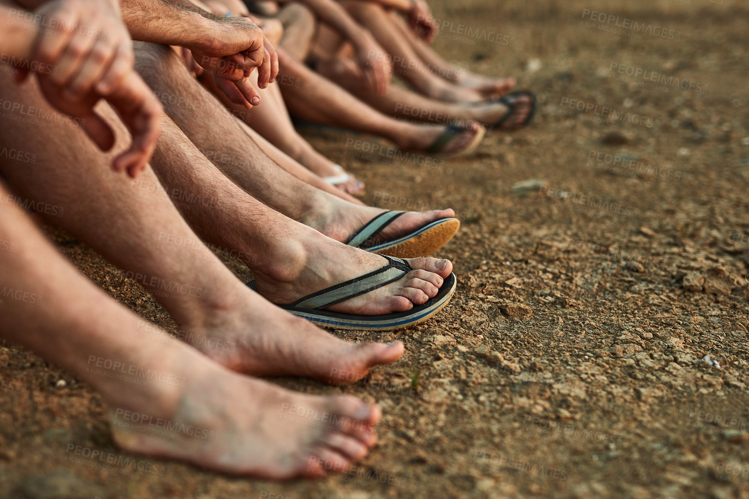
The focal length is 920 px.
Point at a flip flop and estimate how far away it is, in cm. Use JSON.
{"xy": [362, 288], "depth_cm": 100.1}
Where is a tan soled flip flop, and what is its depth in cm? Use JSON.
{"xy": [404, 243], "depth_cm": 111.5}
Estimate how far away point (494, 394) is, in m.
0.934
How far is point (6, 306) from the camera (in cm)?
76.2
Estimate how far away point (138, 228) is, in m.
0.846
